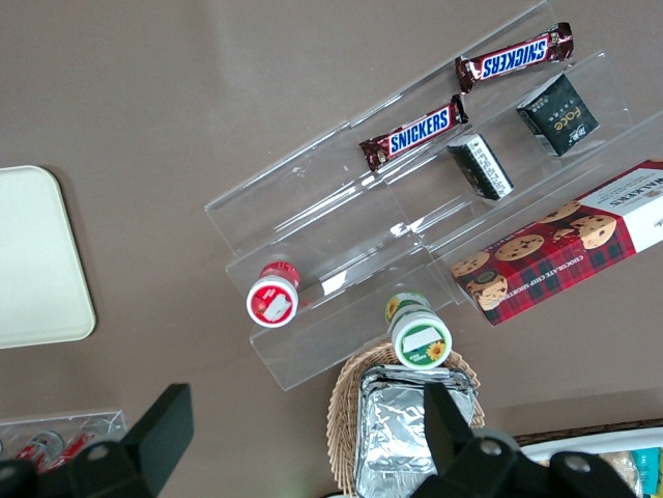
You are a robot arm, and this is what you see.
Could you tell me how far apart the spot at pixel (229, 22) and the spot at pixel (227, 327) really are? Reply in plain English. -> Measured in 3D, the distance from the spot at pixel (229, 22) to the spot at pixel (227, 327) is 408mm.
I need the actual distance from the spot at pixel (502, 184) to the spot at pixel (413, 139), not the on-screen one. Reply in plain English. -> Measured point to point, the spot at pixel (502, 184) and the spot at pixel (413, 139) are 116mm apart.
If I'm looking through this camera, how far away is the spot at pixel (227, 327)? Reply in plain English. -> The spot at pixel (227, 327) sits 605mm from the camera.
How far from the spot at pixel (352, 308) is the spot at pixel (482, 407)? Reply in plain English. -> The segment joining the spot at pixel (482, 407) and the spot at pixel (352, 308) has a length of 317mm.
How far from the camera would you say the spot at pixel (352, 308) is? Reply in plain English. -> The spot at pixel (352, 308) is at a depth of 484mm.
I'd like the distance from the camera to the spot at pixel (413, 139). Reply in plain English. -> Seen from the camera, the spot at pixel (413, 139) lies at a depth of 482mm.
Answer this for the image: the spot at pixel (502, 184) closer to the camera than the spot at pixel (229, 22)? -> Yes.
